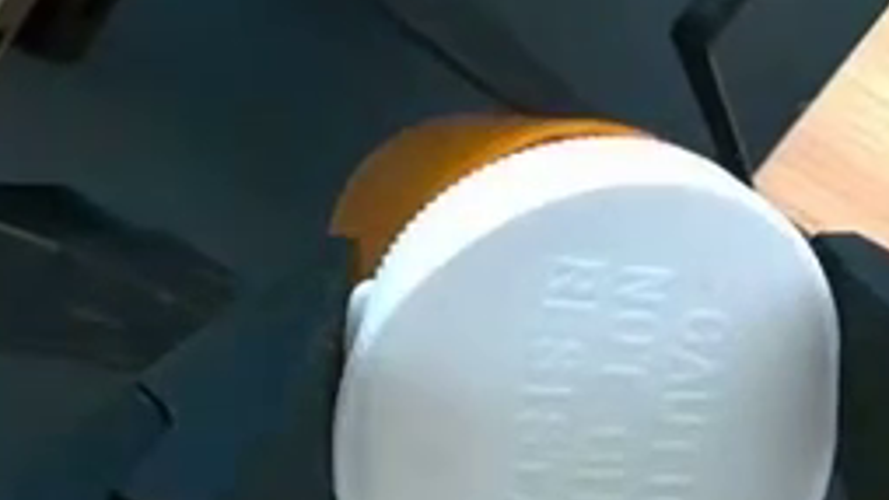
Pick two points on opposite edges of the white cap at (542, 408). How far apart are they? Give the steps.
True size ~ 4.1 cm
Endpoints: (334, 405), (838, 414)
Apparent size = sqrt((838 - 334)**2 + (414 - 405)**2) = 504 px
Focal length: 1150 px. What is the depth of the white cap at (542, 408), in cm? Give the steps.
Depth = focal length * true size / apparent size = 1150 * 4.1 / 504 = 9.4 cm
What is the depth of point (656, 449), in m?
0.091
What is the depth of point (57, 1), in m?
0.167
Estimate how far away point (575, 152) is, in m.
0.090
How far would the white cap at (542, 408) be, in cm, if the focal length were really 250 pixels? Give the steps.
Depth = focal length * true size / apparent size = 250 * 4.1 / 504 = 2.0 cm
